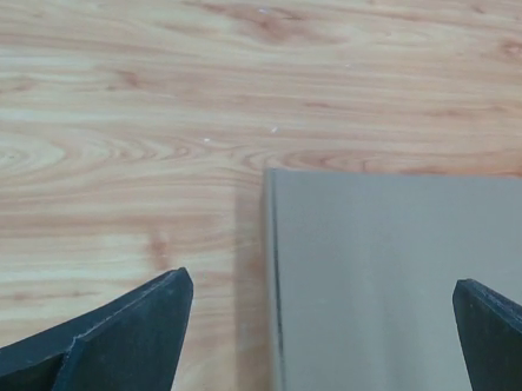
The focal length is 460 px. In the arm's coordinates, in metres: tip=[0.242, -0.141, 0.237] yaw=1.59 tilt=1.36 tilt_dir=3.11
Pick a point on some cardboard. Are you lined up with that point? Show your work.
Cardboard: at (369, 252)
Spot straight below the gripper: (258, 387)
Error right in the picture ≈ 0.069 m
Error up in the picture ≈ 0.091 m
Picture right, in the arm's axes = (cos(yaw), sin(yaw)) = (cos(1.59), sin(1.59)) = (-0.019, 1.000)
Picture up, in the arm's axes = (-sin(yaw), cos(yaw)) = (-1.000, -0.019)
Move = error right · picture right + error up · picture up = 0.069 · (-0.019, 1.000) + 0.091 · (-1.000, -0.019) = (-0.092, 0.067) m
Goal = tip + move = (0.242, -0.141) + (-0.092, 0.067) = (0.150, -0.074) m
Length of the move = √((-0.092)² + 0.067²) = 0.114 m
Lined up (within 0.02 m)? 0.114 ≥ 0.02, so no
